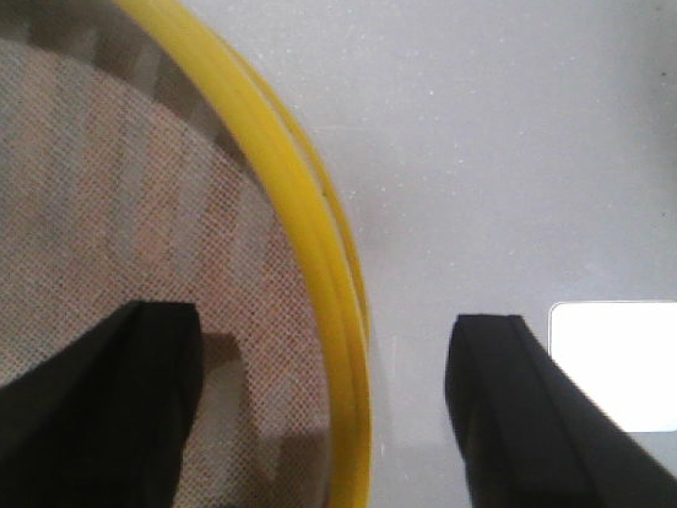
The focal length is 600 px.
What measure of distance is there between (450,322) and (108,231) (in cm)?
9.6

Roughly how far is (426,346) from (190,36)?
111mm

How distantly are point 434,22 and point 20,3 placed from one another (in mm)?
104

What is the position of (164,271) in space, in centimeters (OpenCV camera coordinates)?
(-4.2, 0.4, 14.5)

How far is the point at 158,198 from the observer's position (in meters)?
0.142

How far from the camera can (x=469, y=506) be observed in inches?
7.23

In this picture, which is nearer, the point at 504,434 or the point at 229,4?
the point at 504,434

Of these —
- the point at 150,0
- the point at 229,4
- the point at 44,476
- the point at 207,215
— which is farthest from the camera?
the point at 229,4

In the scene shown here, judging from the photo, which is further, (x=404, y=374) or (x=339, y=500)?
(x=404, y=374)

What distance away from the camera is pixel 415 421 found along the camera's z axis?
0.180 meters

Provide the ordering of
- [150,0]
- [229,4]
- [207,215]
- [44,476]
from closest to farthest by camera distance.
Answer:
[44,476]
[150,0]
[207,215]
[229,4]

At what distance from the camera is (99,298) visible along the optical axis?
5.76 inches

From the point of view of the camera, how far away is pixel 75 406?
0.081 m

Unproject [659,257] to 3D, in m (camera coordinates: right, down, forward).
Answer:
(0.089, 0.001, 0.171)

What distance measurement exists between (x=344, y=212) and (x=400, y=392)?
0.180ft

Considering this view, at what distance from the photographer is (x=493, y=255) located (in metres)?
0.172

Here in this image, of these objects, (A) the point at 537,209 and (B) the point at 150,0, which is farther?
(A) the point at 537,209

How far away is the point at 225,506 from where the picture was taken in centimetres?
15.0

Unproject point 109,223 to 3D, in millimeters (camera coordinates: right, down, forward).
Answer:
(-55, -7, 144)

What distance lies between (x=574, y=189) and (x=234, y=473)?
0.116 meters

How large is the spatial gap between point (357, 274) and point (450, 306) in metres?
0.029

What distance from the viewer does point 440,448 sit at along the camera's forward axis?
0.595ft

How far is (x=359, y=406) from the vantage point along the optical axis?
0.370 ft
